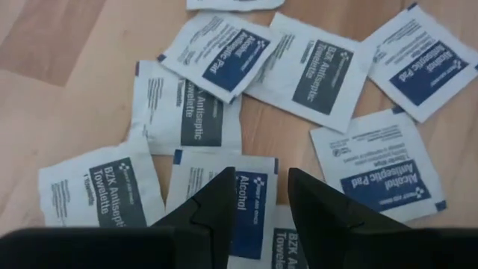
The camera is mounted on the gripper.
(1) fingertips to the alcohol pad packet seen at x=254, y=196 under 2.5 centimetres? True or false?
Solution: true
